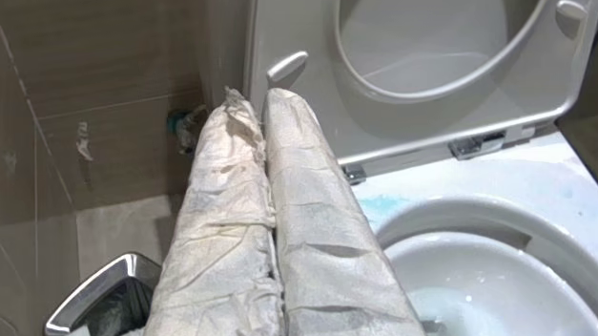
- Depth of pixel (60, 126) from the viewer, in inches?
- 39.9 in
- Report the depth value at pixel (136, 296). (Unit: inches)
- 32.7 in
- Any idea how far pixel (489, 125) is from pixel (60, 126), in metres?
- 0.681 m
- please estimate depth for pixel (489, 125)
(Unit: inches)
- 29.9 in
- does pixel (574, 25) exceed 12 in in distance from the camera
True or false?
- true
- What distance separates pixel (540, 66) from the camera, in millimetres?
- 720 mm
